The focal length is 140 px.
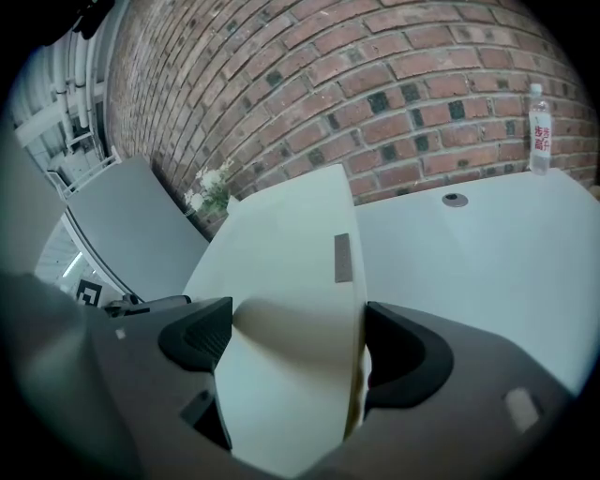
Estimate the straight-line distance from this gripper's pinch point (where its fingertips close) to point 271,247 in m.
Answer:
0.047

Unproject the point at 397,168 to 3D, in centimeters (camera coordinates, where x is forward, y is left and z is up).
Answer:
(29.1, -24.3, 16.5)

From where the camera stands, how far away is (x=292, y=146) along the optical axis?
34.9 centimetres

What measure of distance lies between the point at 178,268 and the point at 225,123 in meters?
0.752

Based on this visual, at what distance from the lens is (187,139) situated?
41.9 cm

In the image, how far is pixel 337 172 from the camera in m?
0.136

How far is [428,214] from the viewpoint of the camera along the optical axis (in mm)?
236

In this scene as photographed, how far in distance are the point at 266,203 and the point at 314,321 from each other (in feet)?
0.413

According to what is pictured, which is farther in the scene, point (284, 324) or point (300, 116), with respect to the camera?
point (300, 116)

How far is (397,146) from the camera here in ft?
0.848

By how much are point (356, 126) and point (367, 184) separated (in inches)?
5.90

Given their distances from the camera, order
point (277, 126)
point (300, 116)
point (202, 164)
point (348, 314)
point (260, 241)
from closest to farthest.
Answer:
1. point (348, 314)
2. point (260, 241)
3. point (300, 116)
4. point (277, 126)
5. point (202, 164)

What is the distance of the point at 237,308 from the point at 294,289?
49 mm

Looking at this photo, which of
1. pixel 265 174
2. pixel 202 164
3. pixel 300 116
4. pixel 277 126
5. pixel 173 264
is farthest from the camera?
pixel 173 264

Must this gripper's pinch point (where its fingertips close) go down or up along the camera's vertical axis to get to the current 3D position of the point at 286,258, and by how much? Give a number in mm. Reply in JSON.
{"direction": "up", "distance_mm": 36}

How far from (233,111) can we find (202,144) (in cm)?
21.1

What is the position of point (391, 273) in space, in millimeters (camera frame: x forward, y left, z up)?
(209, -154, -64)

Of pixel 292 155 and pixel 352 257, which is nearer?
pixel 352 257

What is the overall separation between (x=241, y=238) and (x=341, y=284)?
10.5 cm

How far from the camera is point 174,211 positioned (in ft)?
2.130

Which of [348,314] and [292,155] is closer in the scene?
[348,314]

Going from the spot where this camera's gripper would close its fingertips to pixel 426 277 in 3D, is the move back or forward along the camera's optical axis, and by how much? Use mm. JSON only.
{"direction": "forward", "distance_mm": 62}

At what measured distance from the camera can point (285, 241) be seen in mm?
113

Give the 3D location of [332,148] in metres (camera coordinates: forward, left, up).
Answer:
(0.320, -0.082, 0.217)

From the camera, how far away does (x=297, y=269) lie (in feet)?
0.315

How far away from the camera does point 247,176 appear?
46.4cm

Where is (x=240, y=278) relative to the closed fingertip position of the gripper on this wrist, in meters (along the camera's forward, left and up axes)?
(0.002, 0.042, 0.017)
